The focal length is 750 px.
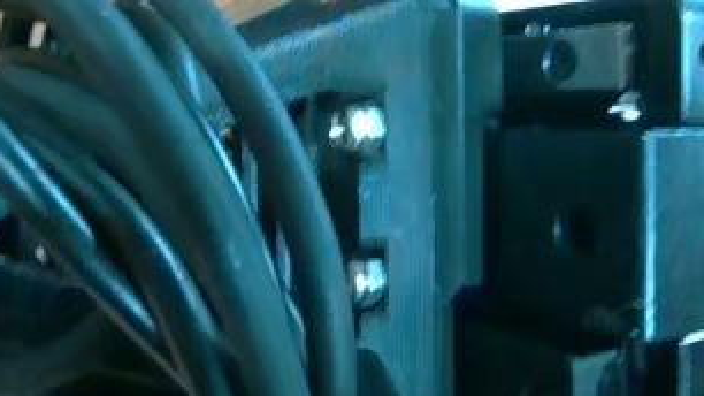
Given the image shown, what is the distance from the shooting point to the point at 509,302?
0.316 feet

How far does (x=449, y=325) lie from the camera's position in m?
0.093

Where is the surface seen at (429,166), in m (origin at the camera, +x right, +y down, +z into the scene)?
(0.009, -0.004, 0.090)

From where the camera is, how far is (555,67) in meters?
0.099

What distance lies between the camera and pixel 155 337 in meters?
0.067

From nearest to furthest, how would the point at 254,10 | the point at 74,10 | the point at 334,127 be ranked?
the point at 74,10 → the point at 334,127 → the point at 254,10

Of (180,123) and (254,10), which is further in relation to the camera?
(254,10)

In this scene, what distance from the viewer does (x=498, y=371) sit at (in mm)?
91

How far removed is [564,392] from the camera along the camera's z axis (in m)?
0.088

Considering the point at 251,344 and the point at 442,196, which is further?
the point at 442,196

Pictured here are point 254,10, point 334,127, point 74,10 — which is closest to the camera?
point 74,10

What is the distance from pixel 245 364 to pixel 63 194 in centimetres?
2.3

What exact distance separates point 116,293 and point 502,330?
0.151ft

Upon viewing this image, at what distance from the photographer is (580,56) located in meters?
0.096

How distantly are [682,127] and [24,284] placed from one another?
0.256 ft

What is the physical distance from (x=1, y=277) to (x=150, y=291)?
0.064ft

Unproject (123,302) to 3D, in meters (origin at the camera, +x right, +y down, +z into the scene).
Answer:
(-0.020, 0.009, 0.066)

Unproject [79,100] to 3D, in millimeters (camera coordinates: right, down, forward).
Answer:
(-26, -9, 70)

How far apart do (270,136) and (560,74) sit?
4.6 cm

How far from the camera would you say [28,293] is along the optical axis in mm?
75

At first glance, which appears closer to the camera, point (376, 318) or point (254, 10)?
point (376, 318)

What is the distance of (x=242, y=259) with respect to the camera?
64 mm
